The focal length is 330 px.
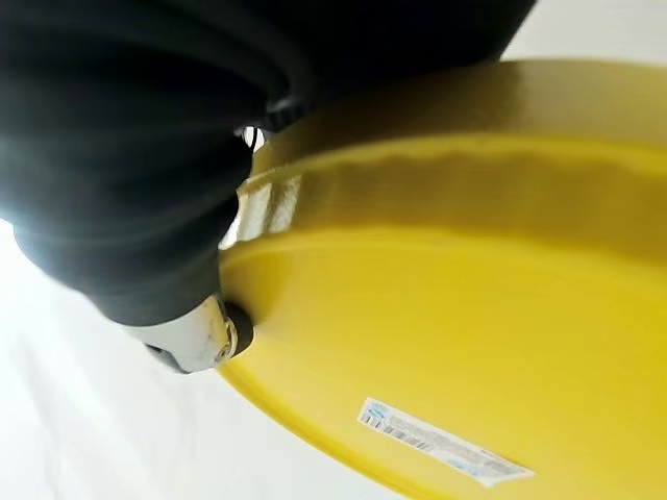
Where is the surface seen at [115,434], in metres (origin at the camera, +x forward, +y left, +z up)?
(0.599, 0.370, -0.307)

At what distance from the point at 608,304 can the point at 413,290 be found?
0.043 meters

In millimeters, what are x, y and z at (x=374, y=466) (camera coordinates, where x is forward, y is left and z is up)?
(202, -34, -122)

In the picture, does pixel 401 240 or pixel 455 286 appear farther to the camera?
pixel 455 286

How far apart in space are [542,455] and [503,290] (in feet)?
0.346

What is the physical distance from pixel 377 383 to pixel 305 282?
6.7 centimetres

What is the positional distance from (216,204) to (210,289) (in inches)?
1.15

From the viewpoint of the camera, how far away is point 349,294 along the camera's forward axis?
10.5 centimetres

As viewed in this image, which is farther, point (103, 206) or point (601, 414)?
point (601, 414)

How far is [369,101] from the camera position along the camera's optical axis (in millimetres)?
74

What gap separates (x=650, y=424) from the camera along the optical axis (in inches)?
3.82

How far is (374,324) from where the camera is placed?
116mm

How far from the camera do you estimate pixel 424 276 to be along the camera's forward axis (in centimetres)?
8.7

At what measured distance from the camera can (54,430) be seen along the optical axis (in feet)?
2.062

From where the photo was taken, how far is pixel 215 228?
69 millimetres

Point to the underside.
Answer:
(417, 345)

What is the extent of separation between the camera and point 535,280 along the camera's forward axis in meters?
0.076

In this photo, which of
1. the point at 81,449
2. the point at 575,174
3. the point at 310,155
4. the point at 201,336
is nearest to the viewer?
the point at 575,174
